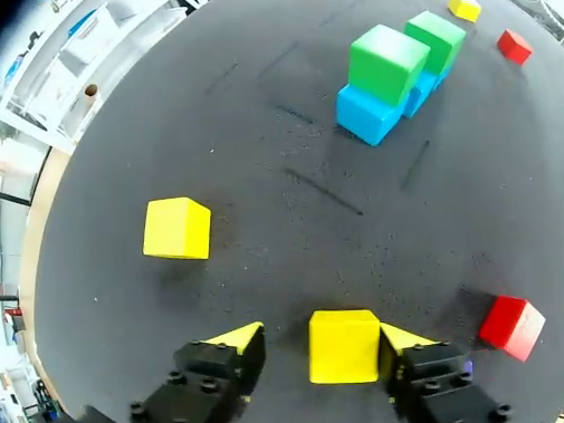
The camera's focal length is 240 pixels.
Depth comparison between pixel (236, 217) and pixel (431, 387): which is farther? -> Pixel (236, 217).
Give me the depth of pixel (455, 144). (in metres) -> 0.122 metres.
Does pixel (145, 385) or pixel (231, 417) sit farther from the camera? -> Pixel (145, 385).
What's the z-distance of pixel (244, 385) from the camera, in metres? -> 0.075 metres.
Quick sanity check: pixel (517, 272) more than 0.05 metres out from the camera? (Y/N) -> Y.
How far apart, point to point, are pixel (431, 387) and pixel (244, 385), in metres? -> 0.070 metres.
